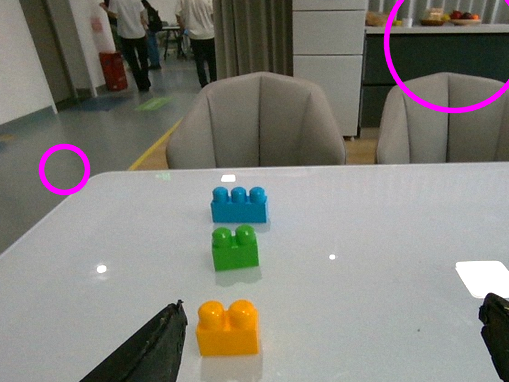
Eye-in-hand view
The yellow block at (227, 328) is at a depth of 377 mm.
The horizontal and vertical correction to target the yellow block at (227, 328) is 73 mm to the left and 216 mm down.
